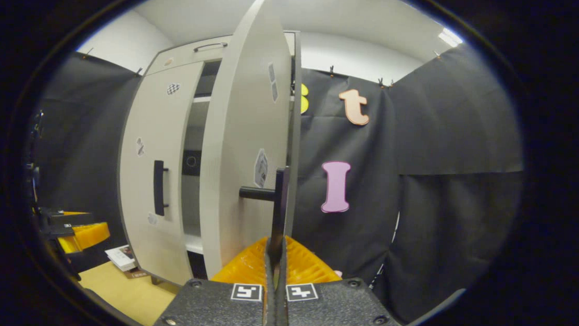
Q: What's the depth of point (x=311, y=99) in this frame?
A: Estimated at 93.3 centimeters.
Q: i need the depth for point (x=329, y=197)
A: That's 88.0 centimeters.
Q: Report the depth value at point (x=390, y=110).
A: It's 91.3 centimeters away.
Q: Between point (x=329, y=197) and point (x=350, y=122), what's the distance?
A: Approximately 50.5 centimeters.
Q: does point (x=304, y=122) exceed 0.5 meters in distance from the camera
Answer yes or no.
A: Yes.
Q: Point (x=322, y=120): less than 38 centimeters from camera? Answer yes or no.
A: No.
